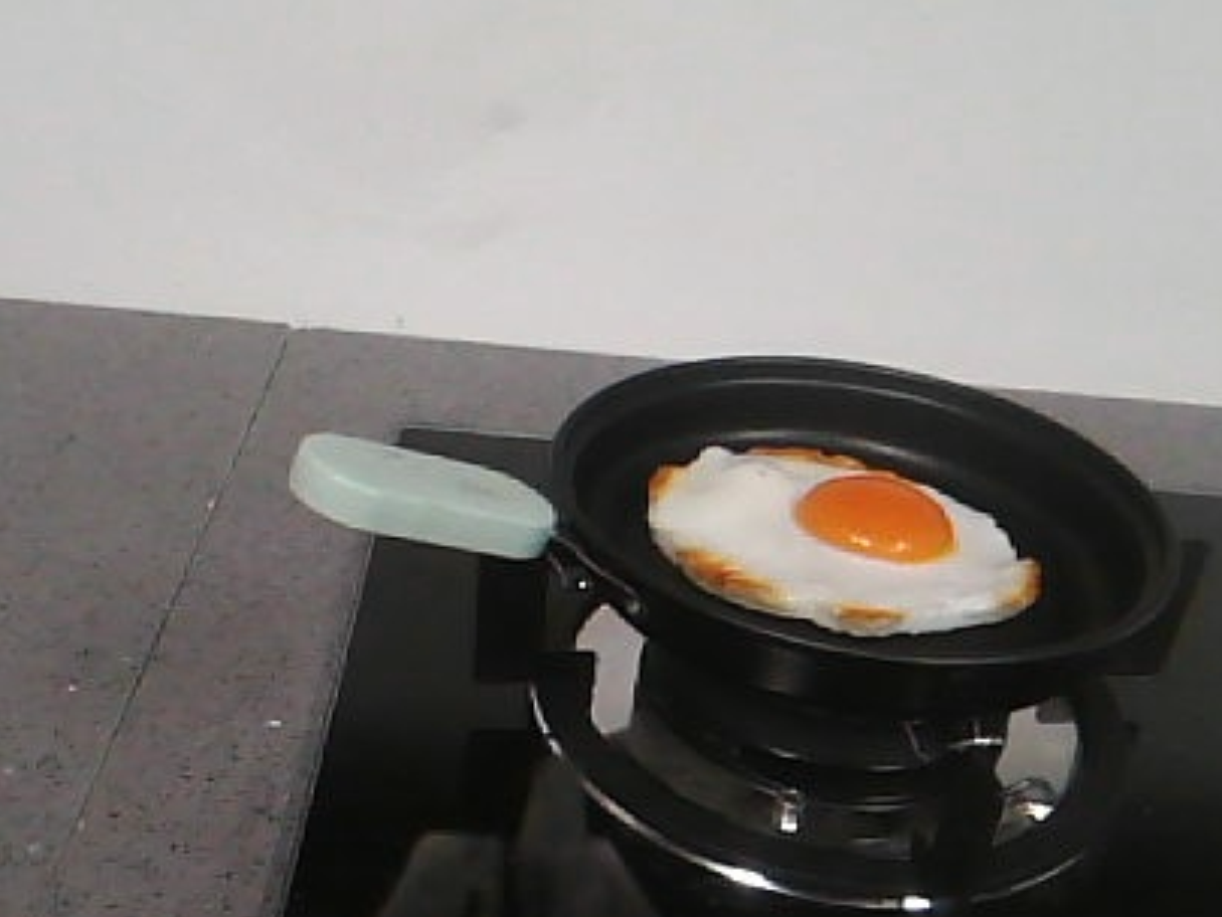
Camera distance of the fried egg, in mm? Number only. 402
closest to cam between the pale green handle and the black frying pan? pale green handle
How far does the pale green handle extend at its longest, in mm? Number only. 64
